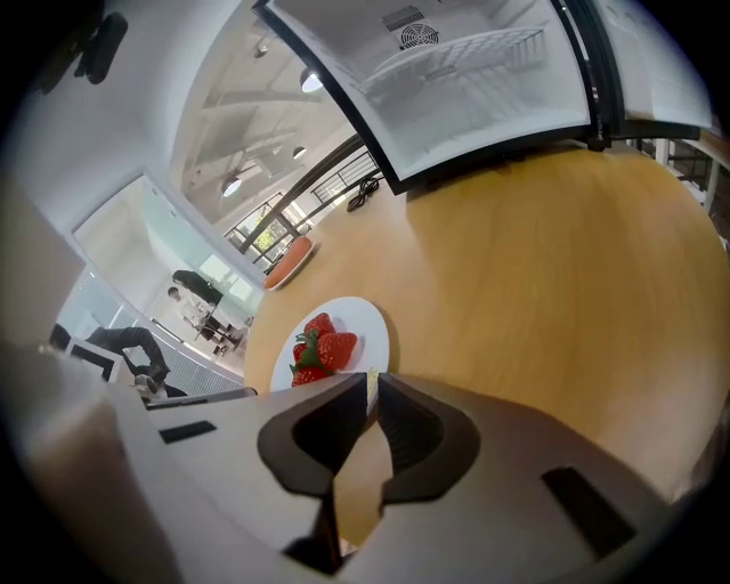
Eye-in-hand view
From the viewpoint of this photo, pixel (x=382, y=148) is 9.1 in away.
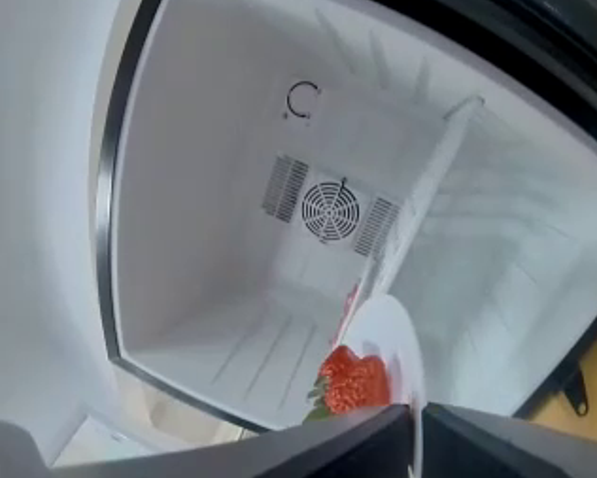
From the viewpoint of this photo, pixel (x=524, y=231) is 11.4 in away.
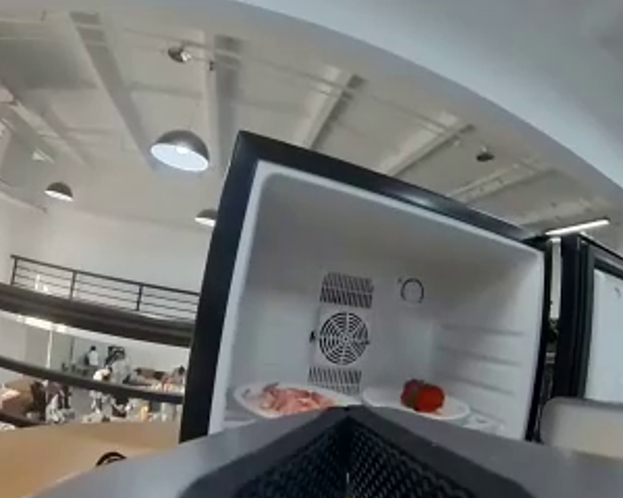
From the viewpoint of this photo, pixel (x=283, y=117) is 154.2 in away.
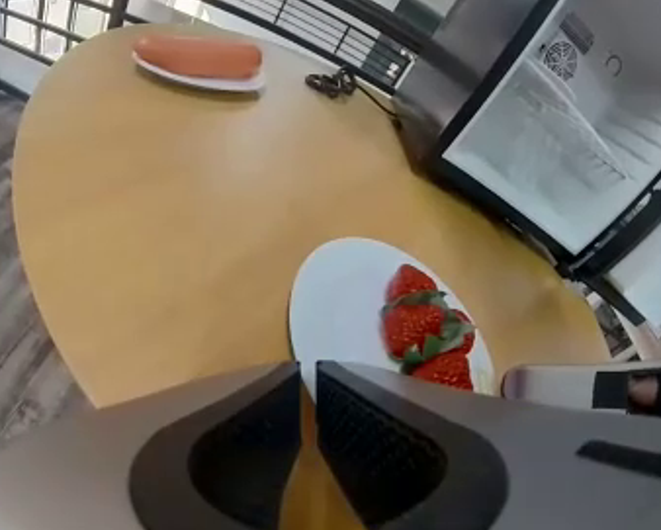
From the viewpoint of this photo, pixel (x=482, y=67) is 12.1 in away.
